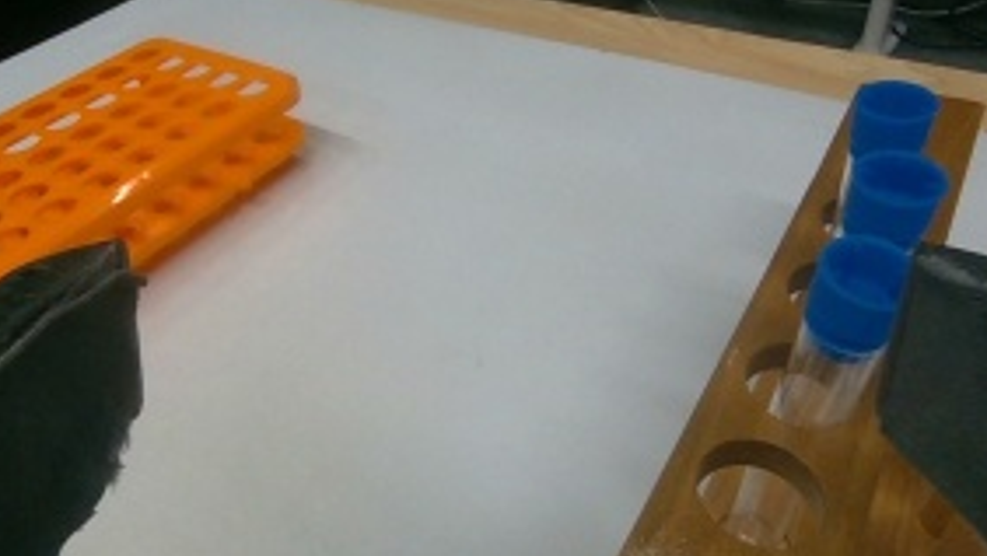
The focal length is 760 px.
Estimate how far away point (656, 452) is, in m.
0.247
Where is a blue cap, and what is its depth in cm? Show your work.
Position in the image: (859, 274)
Opposite edges: (840, 353), (869, 238)
Span in the image = sqrt((869 - 840)^2 + (353 - 238)^2) = 119 px
True span: about 2.1 cm
Depth = focal length * true span / span in the image = 760 * 2.1 / 119 = 13.4 cm
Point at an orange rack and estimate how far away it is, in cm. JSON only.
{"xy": [127, 152], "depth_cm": 34.4}
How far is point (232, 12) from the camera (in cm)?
58.9
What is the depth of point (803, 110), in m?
0.391
